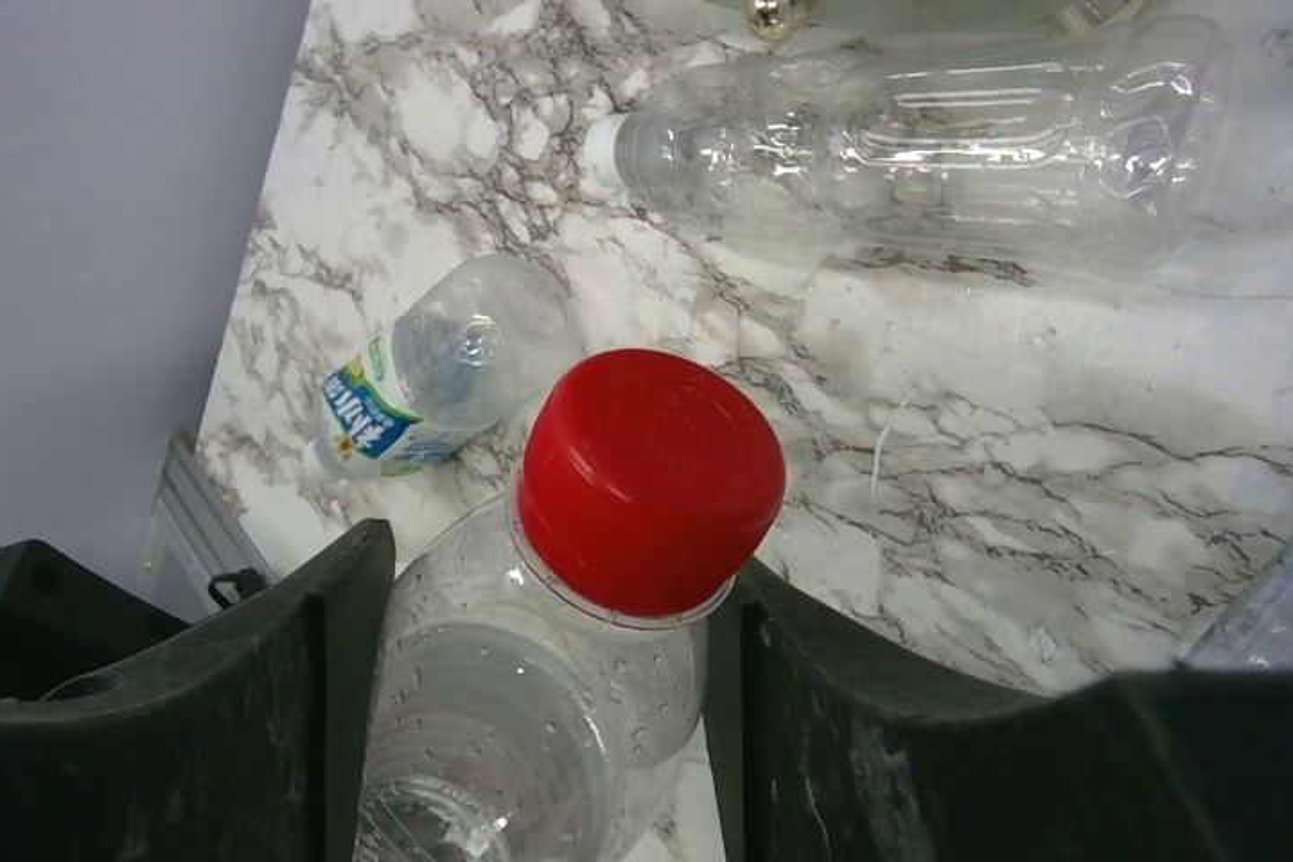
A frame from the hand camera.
**Question:** If the bottle at pixel x=480, y=345 and the red cap at pixel x=654, y=458 were towed in a line straight toward the camera, would the red cap at pixel x=654, y=458 be in front?
**Answer:** yes

**Question:** With only the camera's flash lighting them and equally reflective surfaces, which should I tell someone will look dimmer, the bottle at pixel x=480, y=345 or the red cap at pixel x=654, y=458?
**Answer:** the bottle

